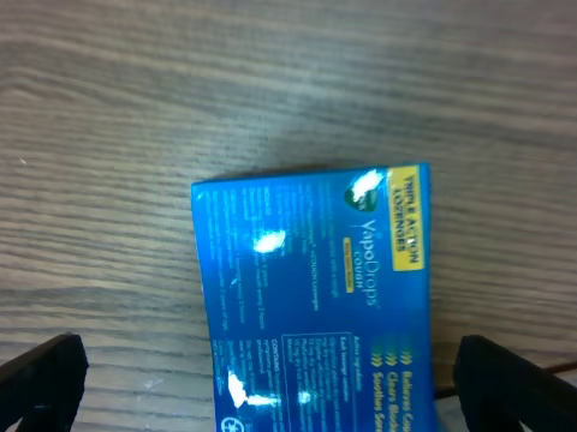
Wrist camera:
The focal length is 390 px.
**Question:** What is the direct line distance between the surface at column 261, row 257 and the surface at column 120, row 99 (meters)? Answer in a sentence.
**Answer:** I get 0.090 meters.

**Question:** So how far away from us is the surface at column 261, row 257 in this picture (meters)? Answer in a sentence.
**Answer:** It's roughly 0.134 meters from the lens.

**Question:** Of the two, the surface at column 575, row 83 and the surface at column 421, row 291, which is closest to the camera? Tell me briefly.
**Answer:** Looks like the surface at column 421, row 291.

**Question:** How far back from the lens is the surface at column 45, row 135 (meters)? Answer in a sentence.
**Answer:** It's about 0.160 meters away.

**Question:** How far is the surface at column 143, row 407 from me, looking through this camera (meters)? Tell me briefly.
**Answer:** Roughly 0.174 meters.

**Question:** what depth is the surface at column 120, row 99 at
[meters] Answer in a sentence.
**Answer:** It's roughly 0.157 meters from the lens.

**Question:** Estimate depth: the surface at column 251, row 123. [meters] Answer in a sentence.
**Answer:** Its depth is about 0.158 meters.

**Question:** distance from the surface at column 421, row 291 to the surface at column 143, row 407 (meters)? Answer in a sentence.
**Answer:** It's about 0.134 meters.

